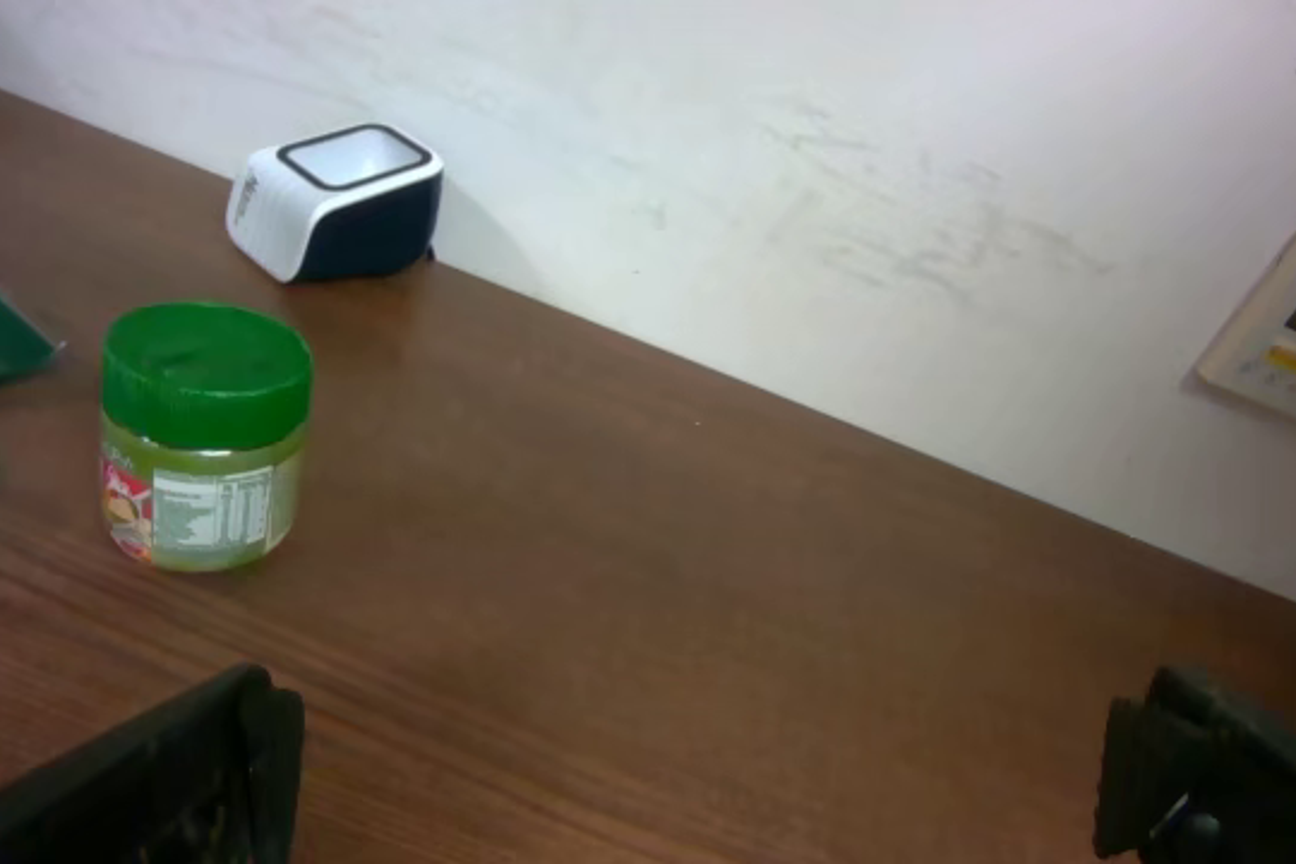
Quick one: depth of the jar near (207, 363)? Tell me briefly.
267 mm from the camera.
